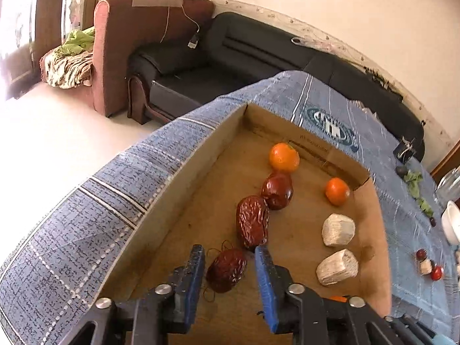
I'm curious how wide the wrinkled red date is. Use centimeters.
About 2.1cm.
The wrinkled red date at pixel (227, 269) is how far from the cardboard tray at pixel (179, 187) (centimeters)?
About 6.6cm.
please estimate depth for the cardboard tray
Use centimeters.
About 14.3cm.
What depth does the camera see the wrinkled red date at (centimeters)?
About 12.5cm.
